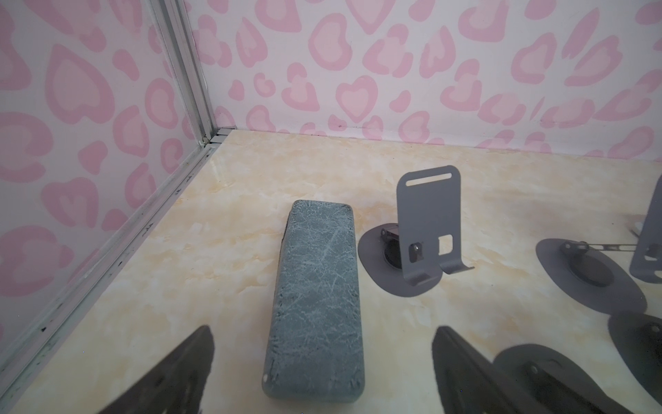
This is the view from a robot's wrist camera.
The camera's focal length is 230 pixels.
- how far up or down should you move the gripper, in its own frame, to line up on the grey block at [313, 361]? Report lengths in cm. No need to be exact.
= 6 down
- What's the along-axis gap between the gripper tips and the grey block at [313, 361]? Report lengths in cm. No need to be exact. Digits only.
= 3
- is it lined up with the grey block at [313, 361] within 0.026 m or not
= no
